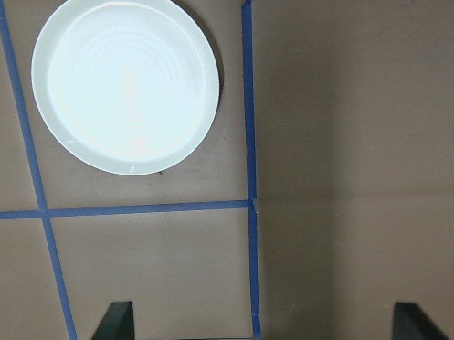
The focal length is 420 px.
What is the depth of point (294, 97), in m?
0.434
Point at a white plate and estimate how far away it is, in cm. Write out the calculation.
Position in the image: (126, 74)
Edges: (32, 79), (217, 79)
Size in pixels = 217 - 32 = 185 px
Real size ~ 18.6 cm
Depth = focal length * real size / size in pixels = 420 * 18.6 / 185 = 42.2 cm
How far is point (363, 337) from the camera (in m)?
0.537
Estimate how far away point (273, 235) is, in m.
0.490
